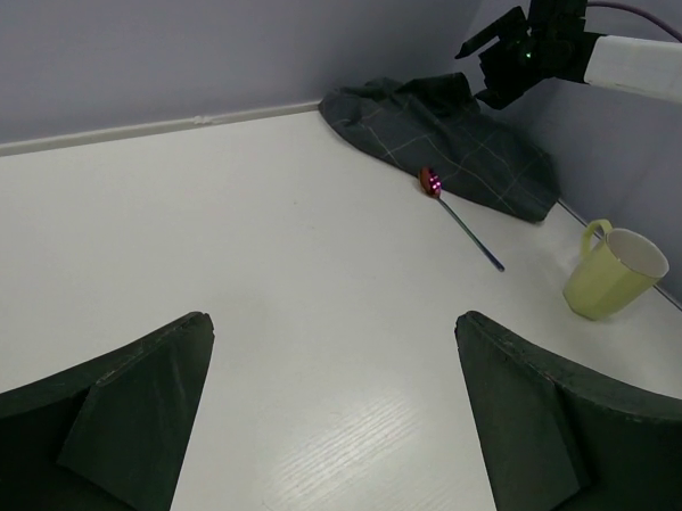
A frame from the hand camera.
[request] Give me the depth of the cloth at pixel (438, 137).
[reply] Approximately 30.5 inches
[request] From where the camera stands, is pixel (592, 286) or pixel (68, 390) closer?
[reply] Pixel (68, 390)
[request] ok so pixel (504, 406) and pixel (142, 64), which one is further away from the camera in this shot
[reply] Pixel (142, 64)
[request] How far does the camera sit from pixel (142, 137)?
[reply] Approximately 24.8 inches
